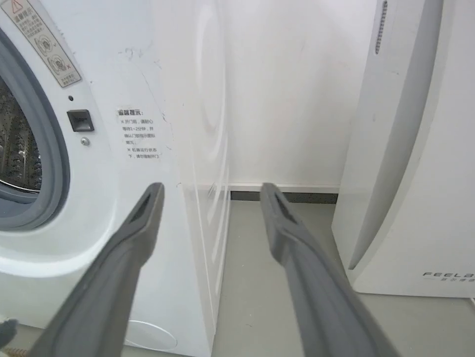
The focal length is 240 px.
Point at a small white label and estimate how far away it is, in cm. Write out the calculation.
Position in the image: (137, 125)
Edges: (132, 108), (145, 160)
Size in the image = sqrt((145 - 132)^2 + (160 - 108)^2) = 54 px
True size: about 4.8 cm
Depth = focal length * true size / size in the image = 240 * 4.8 / 54 = 21.3 cm
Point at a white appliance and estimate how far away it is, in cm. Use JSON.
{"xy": [21, 142], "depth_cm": 60.4}
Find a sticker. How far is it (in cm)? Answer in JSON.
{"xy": [52, 60], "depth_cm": 21.4}
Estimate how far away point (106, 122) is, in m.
0.21
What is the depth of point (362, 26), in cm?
55.2
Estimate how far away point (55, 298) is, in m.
0.42
